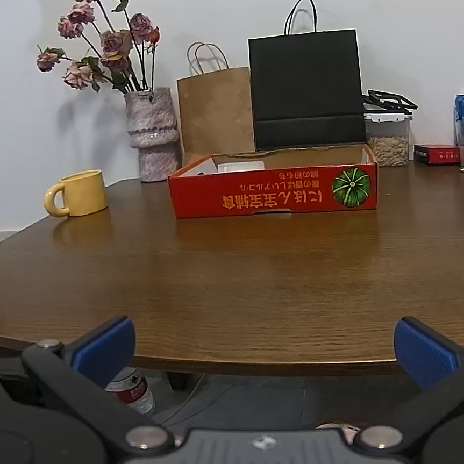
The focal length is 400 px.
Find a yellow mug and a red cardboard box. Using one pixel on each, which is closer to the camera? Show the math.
Yellow mug: pixel (84, 194), depth ≈ 74.2 cm
Red cardboard box: pixel (335, 178), depth ≈ 58.3 cm
Compare the depths: 58.3 < 74.2
Closer: red cardboard box
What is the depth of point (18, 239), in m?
0.647
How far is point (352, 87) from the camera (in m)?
0.845
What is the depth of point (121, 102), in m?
1.075
